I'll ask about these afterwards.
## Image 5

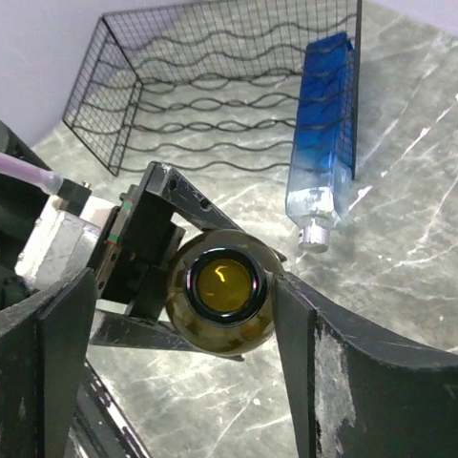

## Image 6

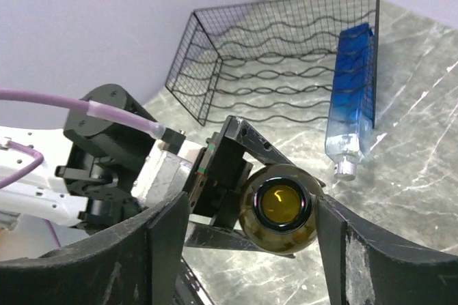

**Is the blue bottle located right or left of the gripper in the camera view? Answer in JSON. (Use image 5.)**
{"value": "right"}

